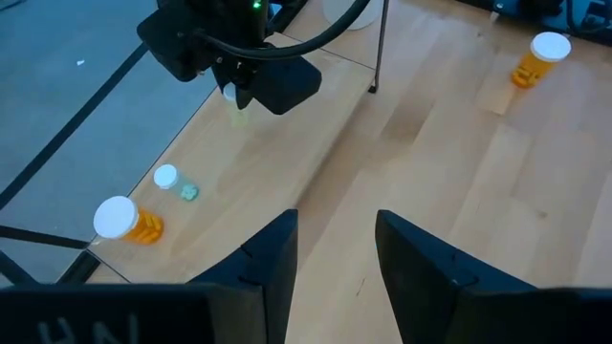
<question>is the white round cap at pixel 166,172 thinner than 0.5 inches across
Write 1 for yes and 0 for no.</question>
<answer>0</answer>
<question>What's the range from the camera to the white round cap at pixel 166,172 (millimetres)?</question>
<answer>343</answer>
